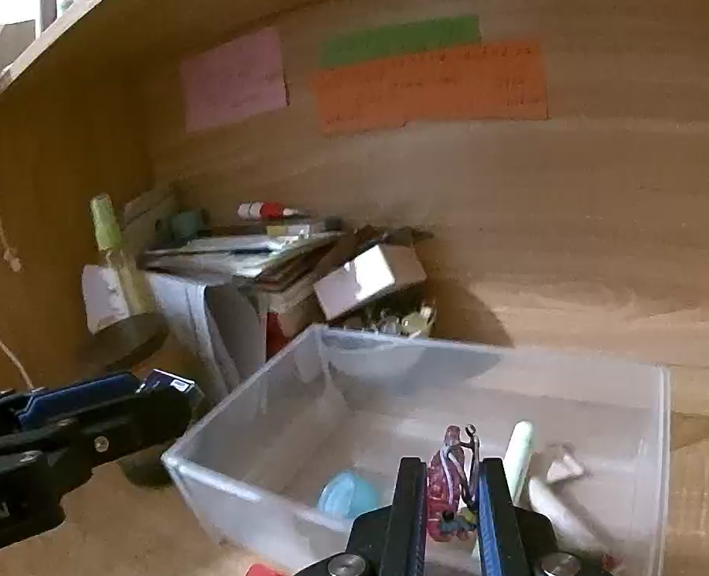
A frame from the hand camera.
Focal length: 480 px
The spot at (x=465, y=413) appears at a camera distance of 325 mm.
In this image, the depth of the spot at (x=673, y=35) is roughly 257 mm.
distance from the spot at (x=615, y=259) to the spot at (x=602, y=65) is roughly 158 mm
